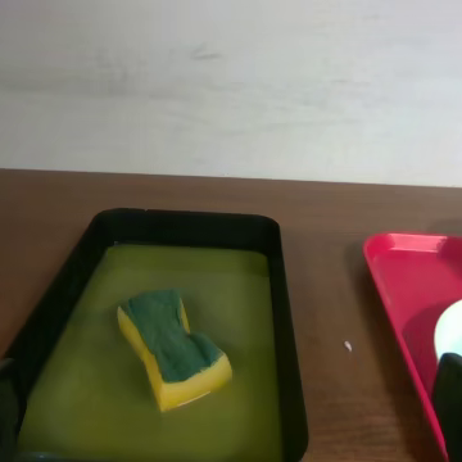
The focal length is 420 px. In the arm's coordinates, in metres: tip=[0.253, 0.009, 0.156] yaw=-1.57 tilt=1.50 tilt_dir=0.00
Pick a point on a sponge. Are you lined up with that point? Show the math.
Sponge: at (186, 365)
Going straight down, the gripper lands: below the picture
Gap right in the picture ≈ -0.024 m
Gap up in the picture ≈ 0.134 m
Picture right, in the arm's axes = (cos(yaw), sin(yaw)) = (cos(-1.57), sin(-1.57)) = (0.001, -1.000)
Picture up, in the arm's axes = (-sin(yaw), cos(yaw)) = (1.000, 0.001)
Move = gap right × picture right + gap up × picture up = -0.024 × (0.001, -1.000) + 0.134 × (1.000, 0.001) = (0.134, 0.024) m
Goal = tip + move = (0.253, 0.009) + (0.134, 0.024) = (0.387, 0.033) m
Distance to move = √(0.134² + 0.024²) = 0.136 m
Lined up (within 0.02 m)? 0.136 ≥ 0.02, so no
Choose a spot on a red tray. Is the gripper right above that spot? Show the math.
Red tray: at (429, 271)
Going straight down, the gripper lands: below the picture
Gap right in the picture ≈ 0.212 m
Gap up in the picture ≈ 0.288 m
Picture right, in the arm's axes = (cos(yaw), sin(yaw)) = (cos(-1.57), sin(-1.57)) = (0.001, -1.000)
Picture up, in the arm's axes = (-sin(yaw), cos(yaw)) = (1.000, 0.001)
Move = gap right × picture right + gap up × picture up = 0.212 × (0.001, -1.000) + 0.288 × (1.000, 0.001) = (0.288, -0.212) m
Goal = tip + move = (0.253, 0.009) + (0.288, -0.212) = (0.541, -0.203) m
Distance to move = √(0.288² + (-0.212)²) = 0.358 m
Lined up (within 0.02 m)? 0.358 ≥ 0.02, so no
